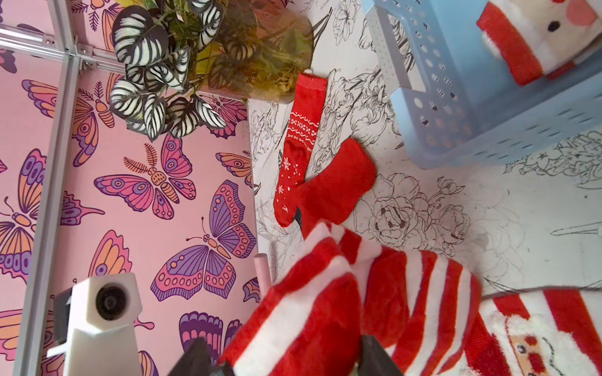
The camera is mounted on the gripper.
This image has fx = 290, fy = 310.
In terms of depth, which comes first from the camera: the spot at pixel (126, 89) or the spot at pixel (290, 127)? -> The spot at pixel (126, 89).
What depth does the camera see the spot at pixel (79, 101) at? -> About 603 mm.
camera to the spot at pixel (215, 332) distance pls -> About 604 mm.
how far away is the spot at pixel (112, 196) from the camera in this shot -> About 579 mm.
What's the distance to the spot at pixel (544, 338) from the camera position? -> About 206 mm.
What is the distance between the camera and the spot at pixel (575, 262)? -> About 197 mm.
Based on this photo, what's the distance between the spot at pixel (544, 338) and the spot at pixel (575, 262)? -> About 52 mm.
